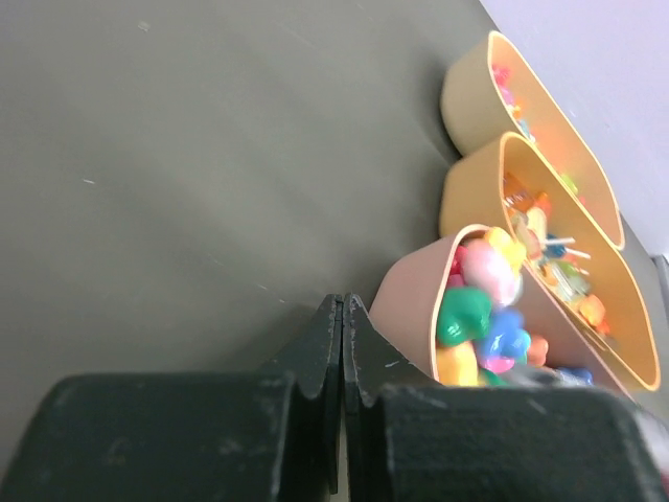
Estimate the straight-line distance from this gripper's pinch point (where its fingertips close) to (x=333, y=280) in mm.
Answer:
15

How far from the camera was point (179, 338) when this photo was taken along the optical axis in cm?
11.5

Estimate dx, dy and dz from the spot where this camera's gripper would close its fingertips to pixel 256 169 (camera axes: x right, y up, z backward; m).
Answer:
(-0.032, 0.050, -0.006)

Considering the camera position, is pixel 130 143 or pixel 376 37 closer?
pixel 130 143

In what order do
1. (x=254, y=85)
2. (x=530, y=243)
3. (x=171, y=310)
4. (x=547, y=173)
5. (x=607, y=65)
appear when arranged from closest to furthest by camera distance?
(x=171, y=310), (x=254, y=85), (x=530, y=243), (x=547, y=173), (x=607, y=65)

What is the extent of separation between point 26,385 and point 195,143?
86 mm

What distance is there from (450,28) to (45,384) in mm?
377

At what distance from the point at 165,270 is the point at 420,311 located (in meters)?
0.081

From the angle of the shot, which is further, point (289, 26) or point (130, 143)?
point (289, 26)

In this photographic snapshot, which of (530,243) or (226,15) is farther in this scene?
(530,243)

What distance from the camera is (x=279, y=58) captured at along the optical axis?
0.185 m

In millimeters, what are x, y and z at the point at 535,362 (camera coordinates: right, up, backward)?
(90, -51, -186)

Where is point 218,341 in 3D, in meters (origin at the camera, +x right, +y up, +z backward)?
(-0.036, -0.027, -0.123)

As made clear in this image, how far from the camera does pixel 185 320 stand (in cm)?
11.8

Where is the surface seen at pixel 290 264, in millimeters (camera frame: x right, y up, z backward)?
(-18, -5, -150)

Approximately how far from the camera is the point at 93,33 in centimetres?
12.8

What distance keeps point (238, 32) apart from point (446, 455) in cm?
18.6

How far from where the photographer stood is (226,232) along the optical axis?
0.137 metres

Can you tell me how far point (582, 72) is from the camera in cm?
49.5

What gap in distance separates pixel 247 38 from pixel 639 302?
313 millimetres

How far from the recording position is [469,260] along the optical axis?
15.8cm

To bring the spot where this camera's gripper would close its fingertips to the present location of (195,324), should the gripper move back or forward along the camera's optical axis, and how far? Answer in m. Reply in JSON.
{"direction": "back", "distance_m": 0.029}

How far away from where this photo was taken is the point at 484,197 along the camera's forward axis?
0.653ft

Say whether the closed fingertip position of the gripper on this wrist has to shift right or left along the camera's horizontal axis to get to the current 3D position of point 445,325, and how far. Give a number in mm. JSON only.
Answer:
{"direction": "right", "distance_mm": 36}

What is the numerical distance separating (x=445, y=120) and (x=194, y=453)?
0.270 m

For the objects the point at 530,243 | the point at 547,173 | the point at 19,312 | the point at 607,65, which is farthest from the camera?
the point at 607,65

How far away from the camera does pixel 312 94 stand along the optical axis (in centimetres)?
19.2
